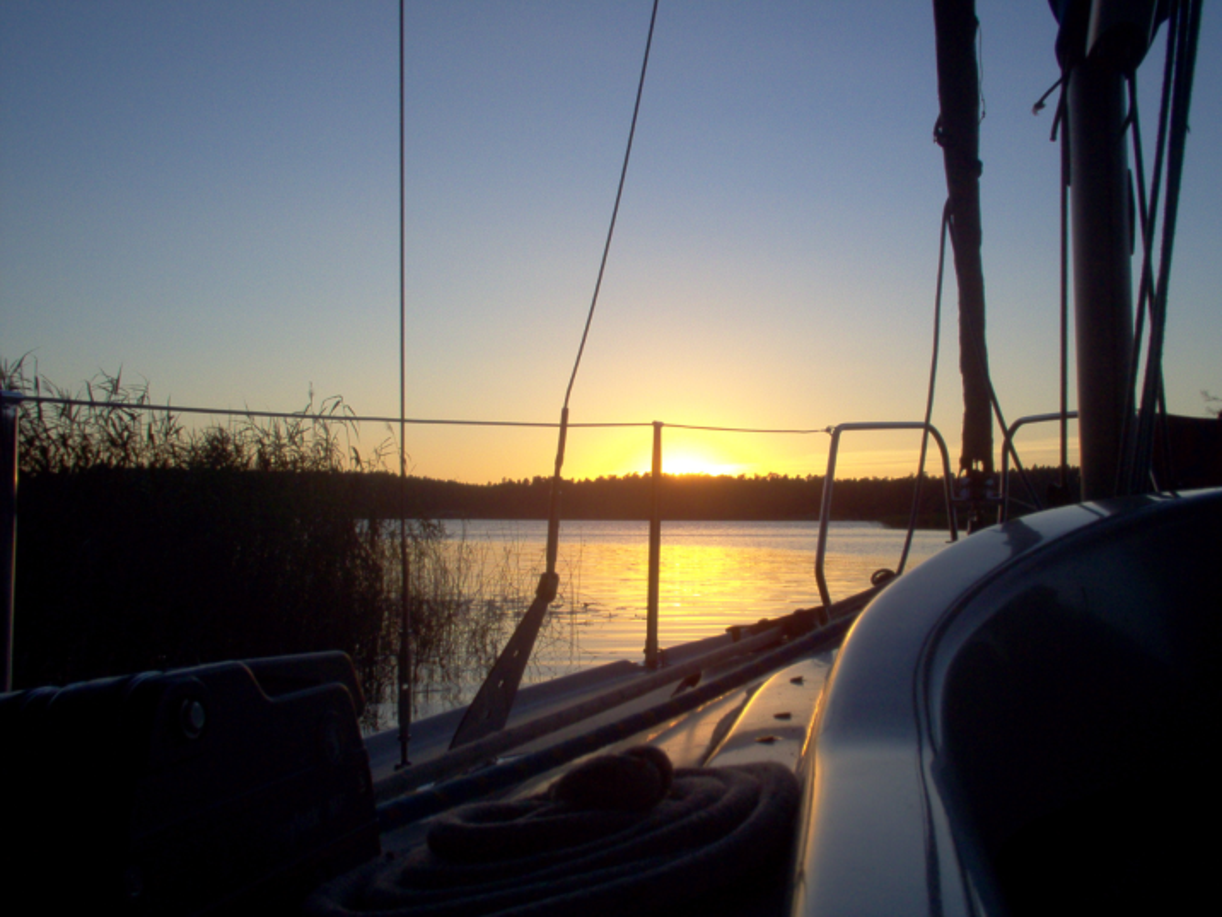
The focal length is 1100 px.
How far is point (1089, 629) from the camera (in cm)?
87.5
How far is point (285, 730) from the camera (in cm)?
82.8
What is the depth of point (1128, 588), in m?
0.900
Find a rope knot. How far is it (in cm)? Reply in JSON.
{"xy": [618, 781], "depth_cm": 87.0}
